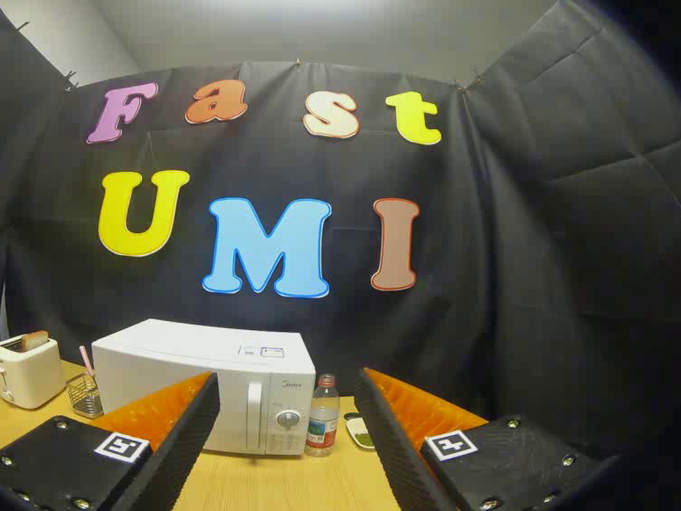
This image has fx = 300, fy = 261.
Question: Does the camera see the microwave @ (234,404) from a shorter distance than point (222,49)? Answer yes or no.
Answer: Yes

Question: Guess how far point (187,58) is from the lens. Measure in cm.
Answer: 148.2 cm

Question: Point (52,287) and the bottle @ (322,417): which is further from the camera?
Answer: Point (52,287)

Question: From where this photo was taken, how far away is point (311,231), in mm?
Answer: 805 mm

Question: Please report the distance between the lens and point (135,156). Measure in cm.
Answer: 76.2 cm

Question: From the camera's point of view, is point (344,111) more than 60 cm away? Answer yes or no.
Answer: Yes

